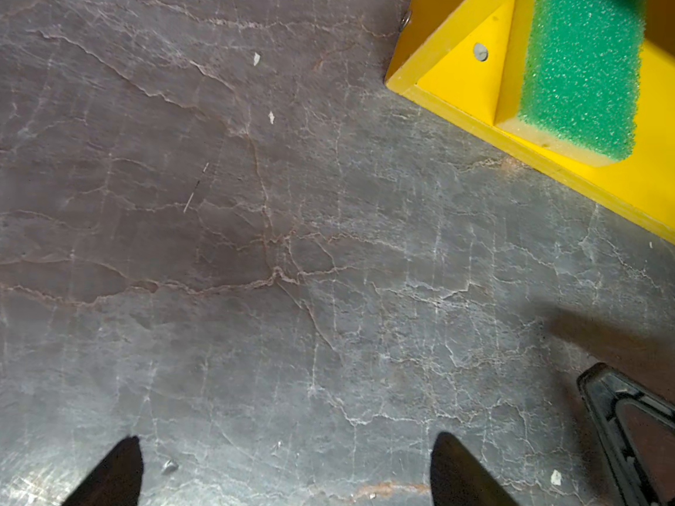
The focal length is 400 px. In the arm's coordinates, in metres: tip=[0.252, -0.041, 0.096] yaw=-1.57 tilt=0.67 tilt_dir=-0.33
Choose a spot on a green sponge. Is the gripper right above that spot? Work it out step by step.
Green sponge: at (581, 5)
Where the gripper would land: (239, 381)
Gap right in the picture ≈ 0.177 m
Gap up in the picture ≈ 0.180 m
Picture right, in the arm's axes = (cos(yaw), sin(yaw)) = (cos(-1.57), sin(-1.57)) = (0.001, -1.000)
Picture up, in the arm's axes = (-sin(yaw), cos(yaw)) = (1.000, 0.001)
Move = gap right · picture right + gap up · picture up = 0.177 · (0.001, -1.000) + 0.180 · (1.000, 0.001) = (0.180, -0.177) m
Goal = tip + move = (0.252, -0.041) + (0.180, -0.177) = (0.432, -0.218) m
Distance to move = √(0.180² + (-0.177)²) = 0.252 m
Lined up (within 0.02 m)? 0.252 ≥ 0.02, so no
